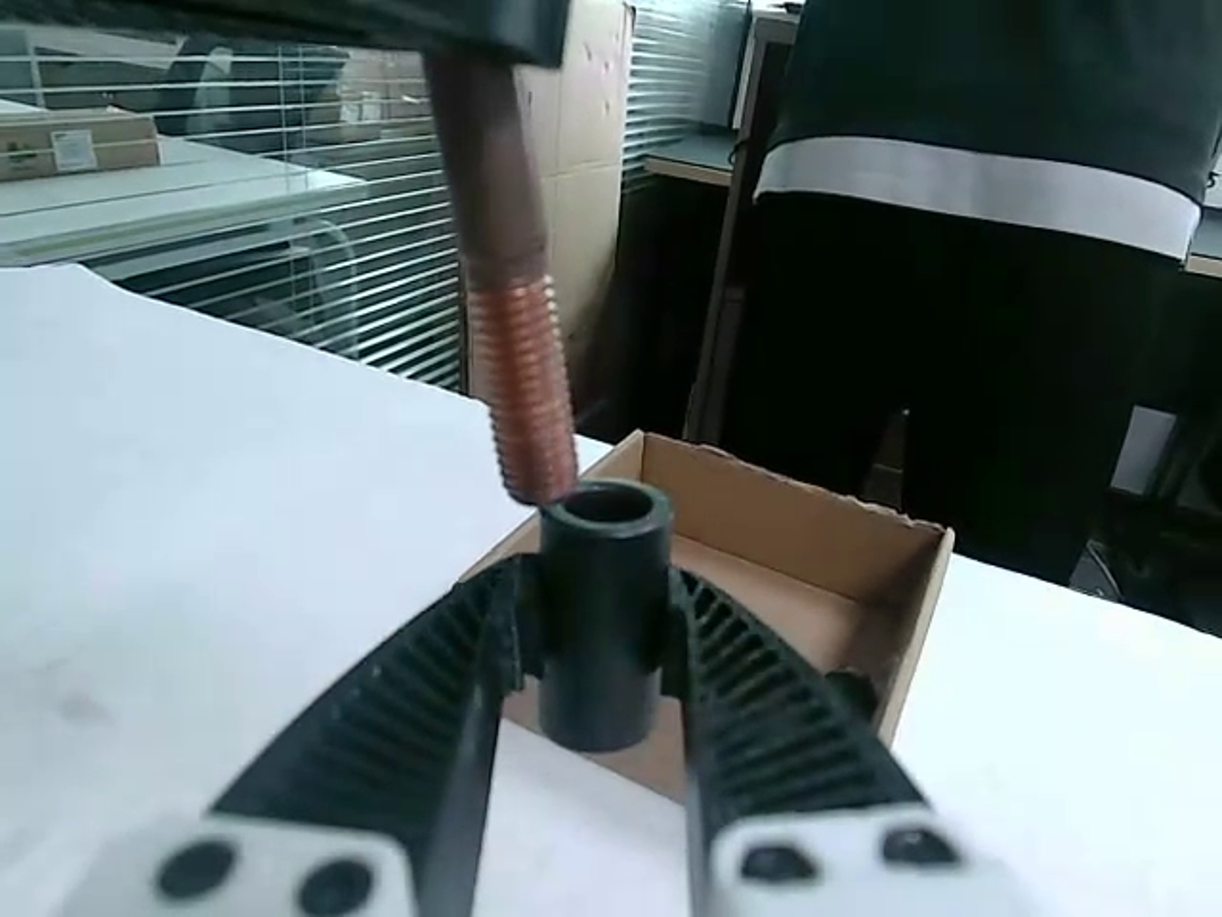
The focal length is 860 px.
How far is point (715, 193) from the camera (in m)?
1.62
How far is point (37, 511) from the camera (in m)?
0.40
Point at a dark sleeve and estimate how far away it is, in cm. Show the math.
Position in the image: (606, 652)
Endpoints: (575, 752), (622, 480)
Apparent size = sqrt((622 - 575)^2 + (752 - 480)^2) = 276 px
Physical size: about 4.3 cm
Distance = focal length * physical size / apparent size = 860 * 4.3 / 276 = 13.4 cm
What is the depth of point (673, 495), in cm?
43.2
